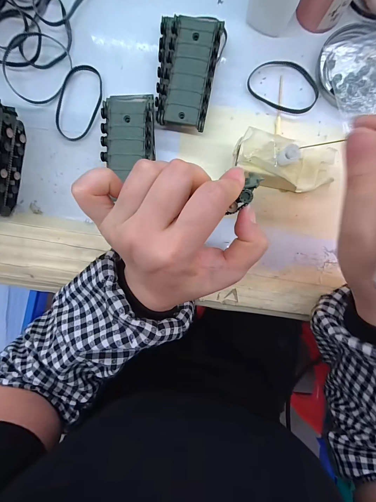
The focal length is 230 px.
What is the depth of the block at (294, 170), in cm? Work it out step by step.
Edges: (233, 151), (333, 175)
True size ≈ 8.7 cm
Size in pixels = √((333 - 233)² + (175 - 151)²) = 103 px
Distance from the camera = focal length × true size / size in pixels = 230 × 8.7 / 103 = 19.4 cm
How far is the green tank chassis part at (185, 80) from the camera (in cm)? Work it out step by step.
Edges: (192, 16), (174, 125)
True size ≈ 10.3 cm
Size in pixels = √((192 - 174)² + (125 - 16)²) = 110 px
Distance from the camera = focal length × true size / size in pixels = 230 × 10.3 / 110 = 21.5 cm
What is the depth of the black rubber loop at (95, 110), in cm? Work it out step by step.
Edges: (87, 65), (71, 142)
True size ≈ 7.7 cm
Size in pixels = √((87 - 71)² + (142 - 65)²) = 79 px
Distance from the camera = focal length × true size / size in pixels = 230 × 7.7 / 79 = 22.4 cm
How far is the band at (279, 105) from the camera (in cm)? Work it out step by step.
Edges: (246, 87), (317, 87)
True size ≈ 7.0 cm
Size in pixels = 317 - 246 = 71 px
Distance from the camera = focal length × true size / size in pixels = 230 × 7.0 / 71 = 22.7 cm
